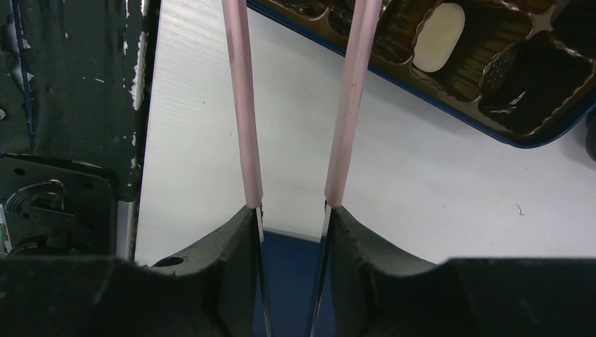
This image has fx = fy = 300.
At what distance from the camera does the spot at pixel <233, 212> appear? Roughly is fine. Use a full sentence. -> The spot at pixel <233, 212> is at a depth of 0.24m.
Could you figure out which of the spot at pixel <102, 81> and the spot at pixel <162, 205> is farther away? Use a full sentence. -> Between the spot at pixel <102, 81> and the spot at pixel <162, 205>, the one lying at greater depth is the spot at pixel <162, 205>.
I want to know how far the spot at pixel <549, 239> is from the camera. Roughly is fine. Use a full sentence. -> From the viewpoint of this photo, the spot at pixel <549, 239> is 0.29m away.
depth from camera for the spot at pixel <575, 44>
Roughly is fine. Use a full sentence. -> The spot at pixel <575, 44> is at a depth of 0.14m.
